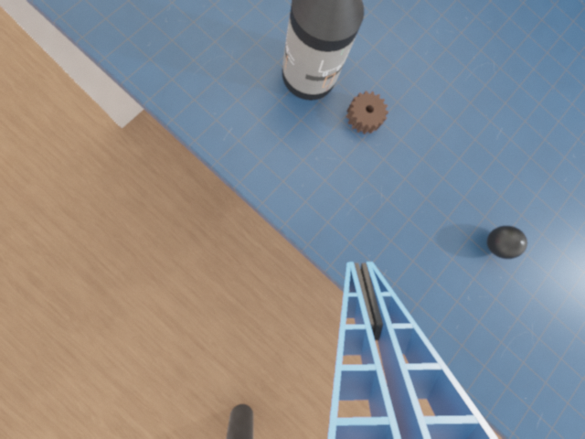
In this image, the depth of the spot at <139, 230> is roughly 1252 mm.
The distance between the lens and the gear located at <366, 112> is 376 mm.
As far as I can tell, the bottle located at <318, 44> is 292 mm from the camera.
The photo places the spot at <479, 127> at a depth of 413 mm.
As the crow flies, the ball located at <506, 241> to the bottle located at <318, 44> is 293 mm.
